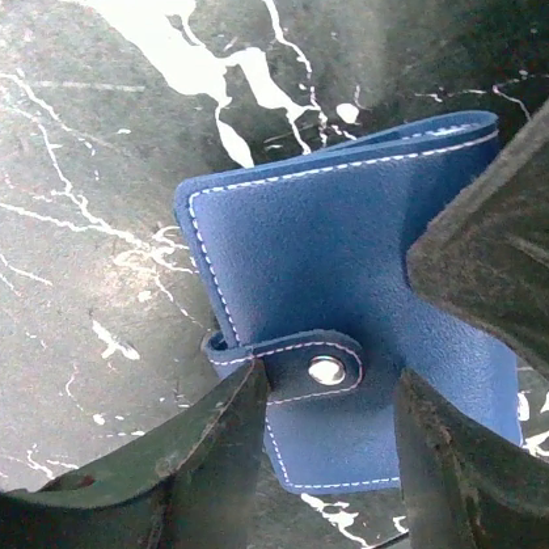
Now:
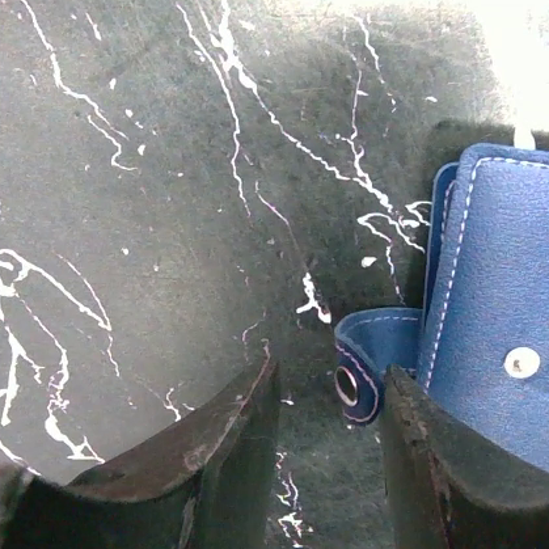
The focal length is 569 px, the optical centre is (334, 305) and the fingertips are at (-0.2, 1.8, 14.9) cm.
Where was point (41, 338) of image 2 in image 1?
out of view
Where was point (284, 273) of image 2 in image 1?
[73, 327]
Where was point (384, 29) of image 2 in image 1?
[42, 78]
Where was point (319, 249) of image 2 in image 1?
[94, 297]
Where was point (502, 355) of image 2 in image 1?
[306, 370]
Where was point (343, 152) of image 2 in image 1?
[67, 205]
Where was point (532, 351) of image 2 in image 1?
[334, 360]
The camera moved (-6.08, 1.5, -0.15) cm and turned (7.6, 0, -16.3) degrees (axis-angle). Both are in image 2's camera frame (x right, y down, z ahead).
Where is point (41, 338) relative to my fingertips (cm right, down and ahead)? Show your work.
Same point in image 1: out of view, so can't triangulate
Depth ~ 17.4 cm
Right of the camera = (x - centre x) * depth / focal length = (41 - 334) * 17.4 / 569 = -9.0 cm
Down from the camera = (y - centre y) * depth / focal length = (338 - 305) * 17.4 / 569 = 1.0 cm
Offset = (right, down, depth) - fingertips = (-9.0, 1.0, 17.4) - (-0.2, 1.8, 14.9) = (-8.8, -0.8, 2.5) cm
If I closed now, would that point be between the fingertips? no
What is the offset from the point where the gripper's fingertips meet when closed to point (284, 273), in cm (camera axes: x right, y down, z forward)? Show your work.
Same point in image 1: (73, 327)
Lens distortion: small
Corrected for the turn = (73, 327) rotated by (-7.6, 0, 16.3) degrees = (65, 327)
Parallax in x = 65 - 284 = -219 px
Pixels from centre = 65 - 334 = -269 px
Depth = (focal length * move right - pixels from centre * move ahead) / parallax = (569 * (-6.08) - (-269) * (-0.15)) / (-219) = (-3459.52 - 40.35) / (-219) = -3499.87 / (-219) = 16.0 cm
Right of the camera = (x - centre x) * depth / focal length = (284 - 334) * 16.0 / 569 = -1.4 cm
Down from the camera = (y - centre y) * depth / focal length = (273 - 305) * 16.0 / 569 = -0.9 cm
Offset = (right, down, depth) - fingertips = (-1.4, -0.9, 16.0) - (-0.2, 1.8, 14.9) = (-1.2, -2.7, 1.1) cm
If I closed now, would that point be between the fingertips? no
